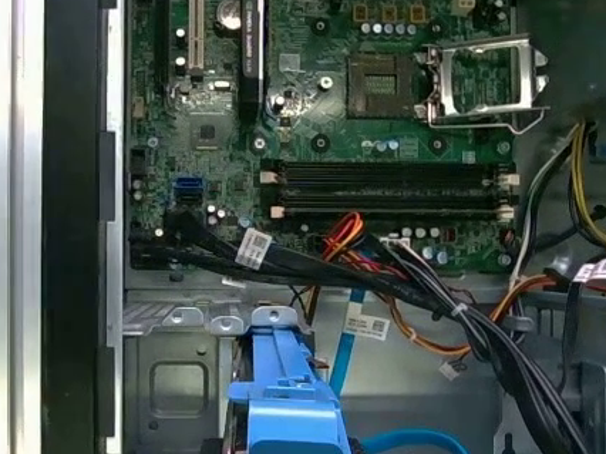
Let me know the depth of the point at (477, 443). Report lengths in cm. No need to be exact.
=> It's roughly 38 centimetres from the lens.
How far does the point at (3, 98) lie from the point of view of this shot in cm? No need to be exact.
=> About 35 centimetres.
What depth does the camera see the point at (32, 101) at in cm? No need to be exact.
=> It's about 35 centimetres away.
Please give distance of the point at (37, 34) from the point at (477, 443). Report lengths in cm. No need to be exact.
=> They're about 40 centimetres apart.
